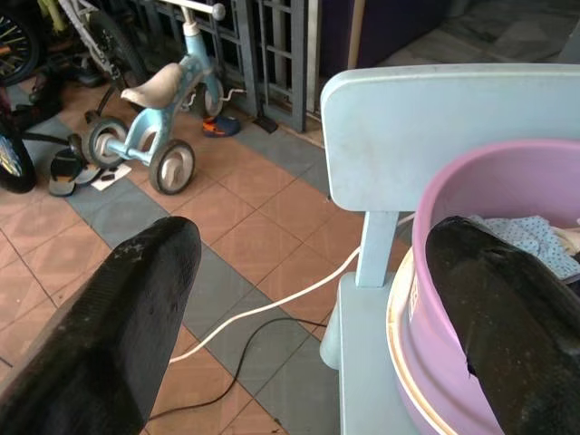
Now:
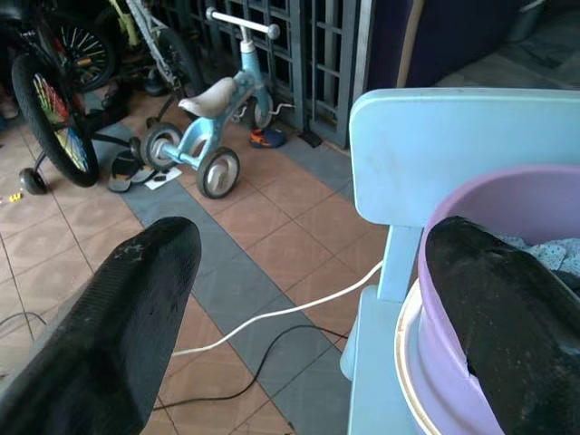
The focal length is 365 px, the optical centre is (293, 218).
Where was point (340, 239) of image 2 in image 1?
[306, 226]
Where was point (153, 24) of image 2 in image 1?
[81, 6]
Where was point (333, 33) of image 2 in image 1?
[281, 11]
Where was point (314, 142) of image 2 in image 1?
[270, 128]
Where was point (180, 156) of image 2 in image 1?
[128, 151]
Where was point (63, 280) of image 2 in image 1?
[8, 300]
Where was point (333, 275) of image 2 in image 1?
[304, 263]
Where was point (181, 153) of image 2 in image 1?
[129, 148]
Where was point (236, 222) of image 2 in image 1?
[196, 217]
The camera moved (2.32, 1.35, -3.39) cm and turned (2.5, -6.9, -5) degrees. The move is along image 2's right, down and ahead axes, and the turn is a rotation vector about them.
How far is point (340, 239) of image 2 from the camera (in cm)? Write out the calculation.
Match in image 1: (306, 226)
Lens distortion: small
Without the rotation = (306, 226) rotated by (-2.5, 6.9, 5) degrees = (349, 245)
Parallax in x = 349 - 340 = 9 px, too small to triangulate
Depth by eye ~ 108.1 cm
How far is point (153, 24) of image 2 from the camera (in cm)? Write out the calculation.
Match in image 1: (81, 6)
Lens distortion: small
Without the rotation = (81, 6) rotated by (-2.5, 6.9, 5) degrees = (157, 23)
Parallax in x = 157 - 153 = 4 px, too small to triangulate
Depth by eye ~ 140.1 cm
